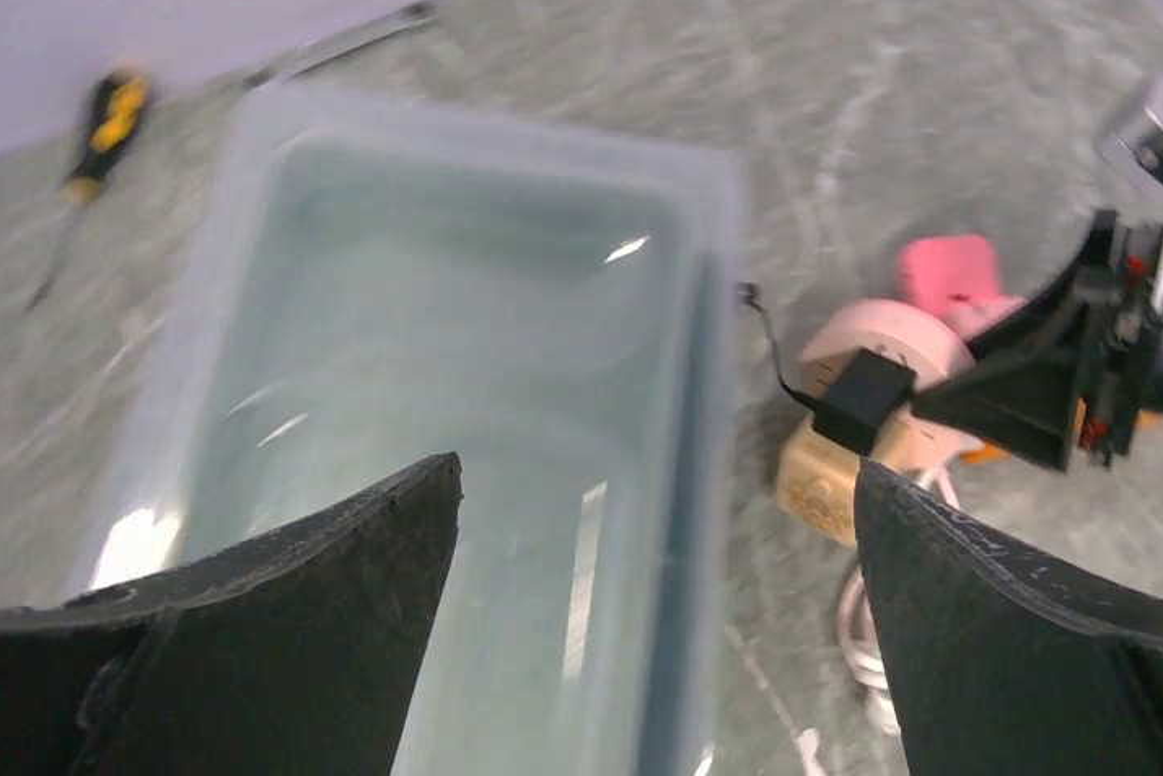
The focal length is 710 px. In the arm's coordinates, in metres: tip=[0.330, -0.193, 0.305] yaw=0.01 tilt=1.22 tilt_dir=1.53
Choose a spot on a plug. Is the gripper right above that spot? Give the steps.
Plug: pixel (859, 403)
Spot straight below the gripper: (630, 526)
Offset right in the image ≈ 0.118 m
Offset up in the image ≈ 0.078 m
Image right, in the arm's axes = (cos(yaw), sin(yaw)) = (cos(0.01), sin(0.01)) = (1.000, 0.010)
Image up, in the arm's axes = (-sin(yaw), cos(yaw)) = (-0.010, 1.000)
Move = offset right × image right + offset up × image up = 0.118 × (1.000, 0.010) + 0.078 × (-0.010, 1.000) = (0.117, 0.079) m
Target = tip + move = (0.330, -0.193) + (0.117, 0.079) = (0.447, -0.114) m
Length of the move = √(0.117² + 0.079²) = 0.141 m
Lined up (within 0.02 m)? 0.141 ≥ 0.02, so no
